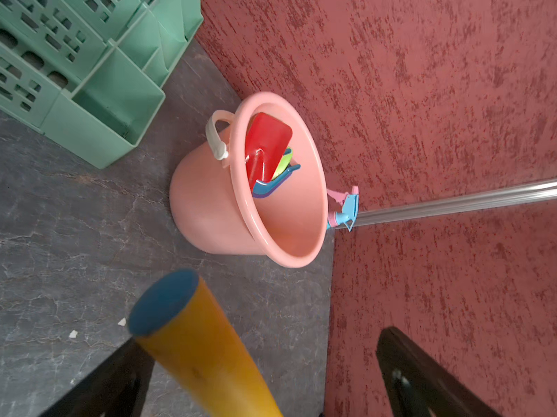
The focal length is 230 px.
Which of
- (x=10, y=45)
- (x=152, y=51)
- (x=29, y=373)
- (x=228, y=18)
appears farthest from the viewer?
(x=228, y=18)

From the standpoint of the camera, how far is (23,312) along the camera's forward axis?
8.29 inches

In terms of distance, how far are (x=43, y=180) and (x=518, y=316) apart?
890mm

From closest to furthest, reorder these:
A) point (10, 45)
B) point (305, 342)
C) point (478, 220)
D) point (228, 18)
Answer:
1. point (10, 45)
2. point (228, 18)
3. point (305, 342)
4. point (478, 220)

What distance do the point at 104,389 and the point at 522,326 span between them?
2.570 feet

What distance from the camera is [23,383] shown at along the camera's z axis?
0.204 m

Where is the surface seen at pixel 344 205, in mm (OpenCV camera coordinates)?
(135, -5, 497)

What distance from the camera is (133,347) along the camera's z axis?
78 millimetres

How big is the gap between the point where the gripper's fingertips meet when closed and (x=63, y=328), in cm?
26.7

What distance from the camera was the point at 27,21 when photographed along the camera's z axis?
0.226 metres

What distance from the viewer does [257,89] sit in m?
0.554

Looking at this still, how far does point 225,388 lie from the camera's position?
7.8 centimetres

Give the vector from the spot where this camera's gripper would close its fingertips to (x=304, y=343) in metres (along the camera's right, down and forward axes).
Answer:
(0.071, 0.276, 0.518)

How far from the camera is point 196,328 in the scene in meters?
0.071

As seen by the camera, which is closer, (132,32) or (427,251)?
(132,32)

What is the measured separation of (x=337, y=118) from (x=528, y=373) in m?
0.643

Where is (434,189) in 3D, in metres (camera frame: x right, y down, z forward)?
(0.461, -0.052, 0.724)

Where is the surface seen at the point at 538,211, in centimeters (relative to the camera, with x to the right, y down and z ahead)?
(65.9, 0.6, 63.4)

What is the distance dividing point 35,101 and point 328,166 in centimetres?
63.9

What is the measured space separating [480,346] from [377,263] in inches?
11.49

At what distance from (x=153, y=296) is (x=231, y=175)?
163 millimetres

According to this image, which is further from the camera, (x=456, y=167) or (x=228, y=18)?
(x=456, y=167)

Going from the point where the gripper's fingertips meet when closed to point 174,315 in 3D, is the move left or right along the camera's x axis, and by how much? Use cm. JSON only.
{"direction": "left", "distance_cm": 2.5}

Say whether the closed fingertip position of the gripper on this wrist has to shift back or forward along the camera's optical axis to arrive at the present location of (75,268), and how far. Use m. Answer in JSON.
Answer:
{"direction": "forward", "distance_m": 0.153}

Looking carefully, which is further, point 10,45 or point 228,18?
point 228,18

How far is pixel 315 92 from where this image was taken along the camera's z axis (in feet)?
1.755

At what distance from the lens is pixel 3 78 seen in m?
0.195
